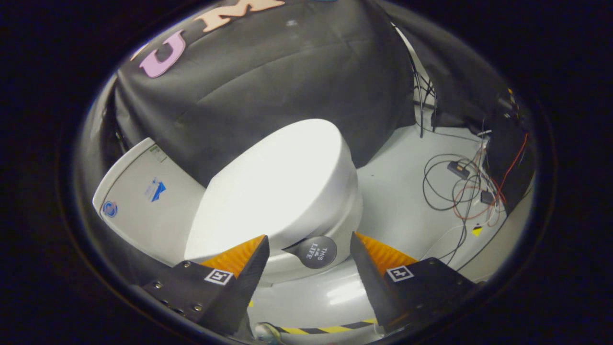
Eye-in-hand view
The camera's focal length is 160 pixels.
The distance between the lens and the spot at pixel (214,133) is 22.7 in.
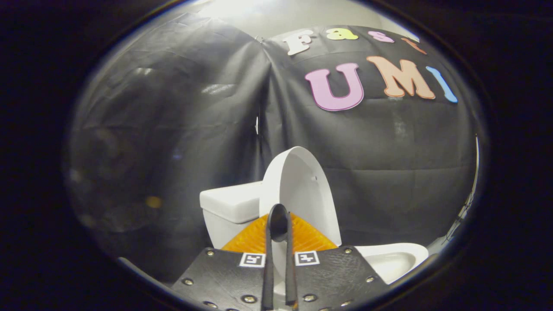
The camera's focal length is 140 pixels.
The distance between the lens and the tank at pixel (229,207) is 6.6 in.
